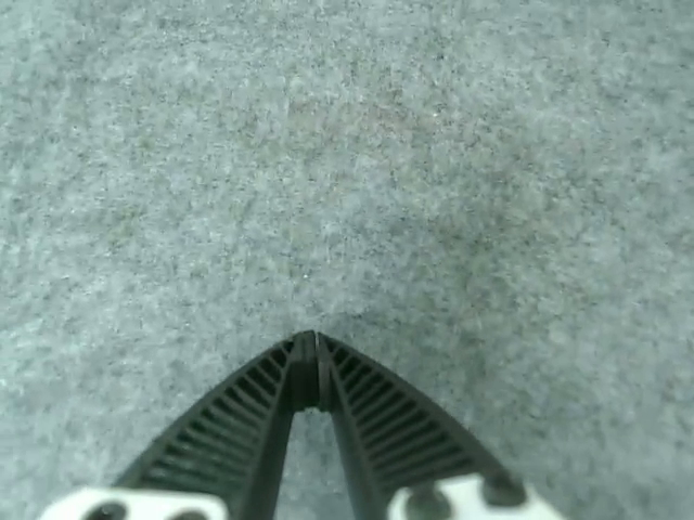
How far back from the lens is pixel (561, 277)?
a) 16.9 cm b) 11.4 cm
a
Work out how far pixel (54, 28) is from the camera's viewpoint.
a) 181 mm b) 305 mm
a
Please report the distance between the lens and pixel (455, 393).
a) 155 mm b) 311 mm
a
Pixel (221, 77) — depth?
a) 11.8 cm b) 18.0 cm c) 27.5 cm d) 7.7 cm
b
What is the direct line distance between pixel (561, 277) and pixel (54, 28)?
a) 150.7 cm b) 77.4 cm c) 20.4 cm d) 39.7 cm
c
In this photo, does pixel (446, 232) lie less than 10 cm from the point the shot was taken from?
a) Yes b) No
b
